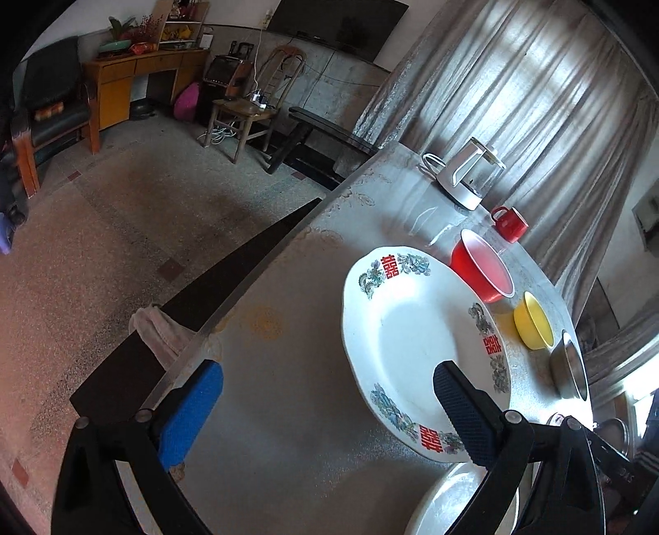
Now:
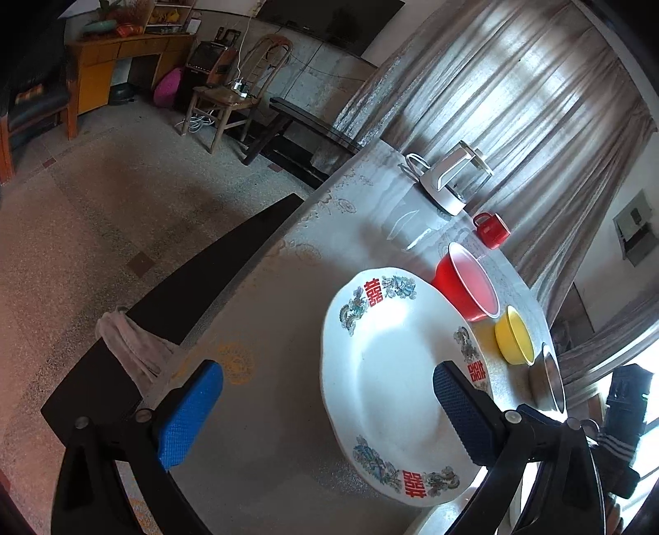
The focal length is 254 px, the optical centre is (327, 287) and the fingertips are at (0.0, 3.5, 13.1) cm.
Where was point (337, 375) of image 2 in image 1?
[357, 330]
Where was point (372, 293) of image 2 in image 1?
[388, 267]
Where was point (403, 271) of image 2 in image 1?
[417, 251]
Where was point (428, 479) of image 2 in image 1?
[445, 437]
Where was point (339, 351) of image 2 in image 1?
[358, 310]
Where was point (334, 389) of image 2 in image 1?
[354, 339]
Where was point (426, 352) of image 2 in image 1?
[442, 324]
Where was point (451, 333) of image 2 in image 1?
[466, 309]
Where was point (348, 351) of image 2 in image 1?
[367, 312]
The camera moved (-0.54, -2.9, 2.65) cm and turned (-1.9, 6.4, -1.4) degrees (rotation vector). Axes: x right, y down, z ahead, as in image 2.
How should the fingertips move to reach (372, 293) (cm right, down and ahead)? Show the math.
Same point in image 1: (388, 267)
Lens distortion: small
With the camera's turn undone = (388, 267) rotated by (1.9, -6.4, 1.4) degrees = (359, 260)
Parallax in y = 260 - 293 = -33 px
Pixels from centre = 260 - 287 = -27 px
Depth = (focal length · move down - pixels from centre · move ahead) / parallax = (254 · (-2.9) - (-27) · 2.65) / (-33) = (-736.6 - (-71.55)) / (-33) = -665.05 / (-33) = 20.2 cm
Right of the camera = (x - centre x) · depth / focal length = (372 - 327) · 20.2 / 254 = 3.6 cm
Down from the camera = (y - centre y) · depth / focal length = (293 - 287) · 20.2 / 254 = 0.5 cm
Offset = (right, down, depth) - fingertips = (3.6, 0.5, 20.2) - (0.0, 3.5, 13.1) = (3.6, -3.0, 7.1) cm
Between the fingers? no
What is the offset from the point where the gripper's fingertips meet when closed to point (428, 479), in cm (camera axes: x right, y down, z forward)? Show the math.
Same point in image 1: (445, 437)
Lens distortion: too large to triangulate
Depth by eye ≈ 12.8 cm
Right of the camera ≈ 7.1 cm
Down from the camera ≈ 13.4 cm
Offset = (right, down, depth) - fingertips = (7.1, 13.4, 12.8) - (0.0, 3.5, 13.1) = (7.1, 9.9, -0.3) cm
Between the fingers? no
